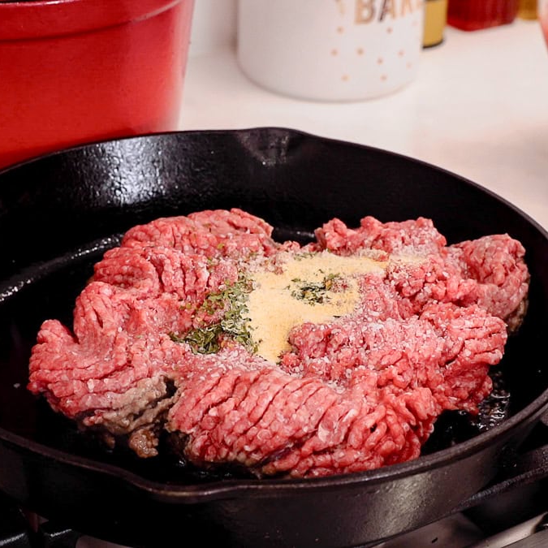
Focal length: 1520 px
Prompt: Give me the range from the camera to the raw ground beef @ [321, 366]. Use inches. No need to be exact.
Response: ~23 in.

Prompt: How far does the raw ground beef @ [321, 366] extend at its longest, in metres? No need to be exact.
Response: ~0.19 m.

